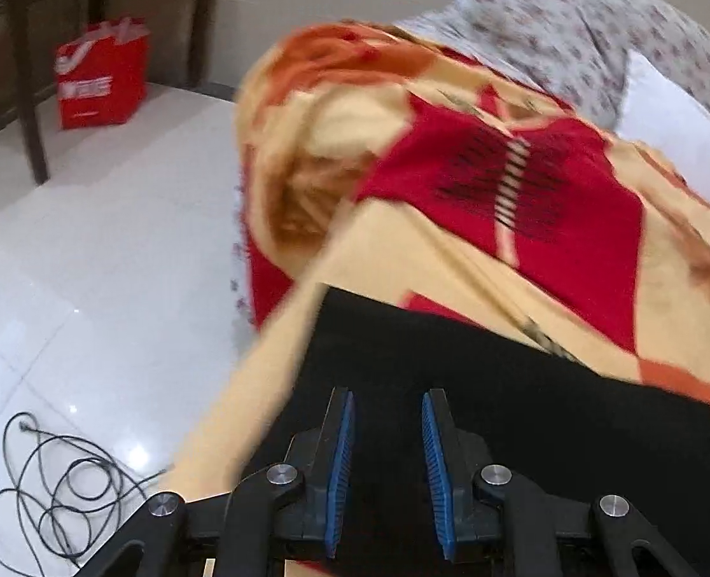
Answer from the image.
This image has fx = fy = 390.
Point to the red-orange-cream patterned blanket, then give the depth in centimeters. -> (519, 249), 26.7 centimeters
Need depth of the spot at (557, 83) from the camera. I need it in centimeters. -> 67.5 centimeters
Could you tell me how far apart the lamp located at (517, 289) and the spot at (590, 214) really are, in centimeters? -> This photo doesn't show any lamp.
